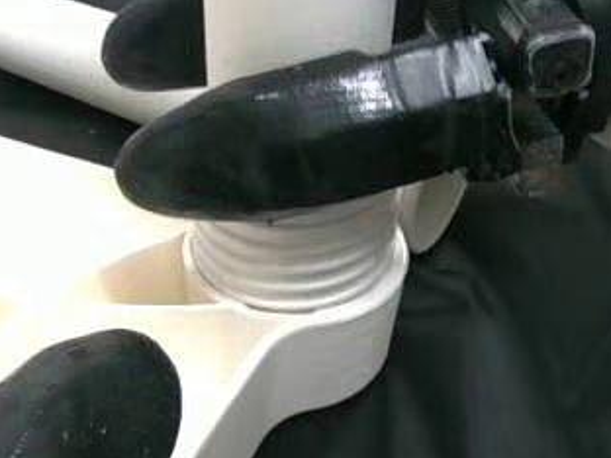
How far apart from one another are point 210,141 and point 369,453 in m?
0.090

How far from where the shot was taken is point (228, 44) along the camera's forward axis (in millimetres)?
144

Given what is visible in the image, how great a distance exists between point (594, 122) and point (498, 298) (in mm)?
86

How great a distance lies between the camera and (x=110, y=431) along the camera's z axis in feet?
0.261

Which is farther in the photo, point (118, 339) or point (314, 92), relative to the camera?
point (314, 92)

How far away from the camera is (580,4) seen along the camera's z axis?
144 millimetres

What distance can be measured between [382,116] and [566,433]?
108 millimetres

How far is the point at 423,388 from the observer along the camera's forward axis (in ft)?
0.667

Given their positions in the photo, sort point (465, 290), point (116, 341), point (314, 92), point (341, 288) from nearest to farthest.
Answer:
1. point (116, 341)
2. point (314, 92)
3. point (341, 288)
4. point (465, 290)

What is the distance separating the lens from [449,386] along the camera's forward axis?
0.204m

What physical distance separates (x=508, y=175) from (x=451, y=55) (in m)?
0.028

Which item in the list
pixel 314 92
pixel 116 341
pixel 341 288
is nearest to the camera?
pixel 116 341

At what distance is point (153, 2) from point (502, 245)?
12.6cm

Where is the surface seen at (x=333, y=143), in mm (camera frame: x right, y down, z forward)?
(5, -14, 131)

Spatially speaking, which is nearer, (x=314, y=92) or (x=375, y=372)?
(x=314, y=92)

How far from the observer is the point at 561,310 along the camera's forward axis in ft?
0.750

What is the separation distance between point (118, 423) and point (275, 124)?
6.2 centimetres

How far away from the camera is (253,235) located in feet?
0.537

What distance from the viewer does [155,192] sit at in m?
0.144

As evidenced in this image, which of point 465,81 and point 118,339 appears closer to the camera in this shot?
point 118,339

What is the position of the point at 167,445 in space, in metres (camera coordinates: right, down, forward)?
(-0.016, 0.026, 0.095)

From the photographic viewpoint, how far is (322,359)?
0.181 metres

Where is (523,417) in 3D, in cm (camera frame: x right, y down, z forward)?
(5.6, 4.8, 19.7)
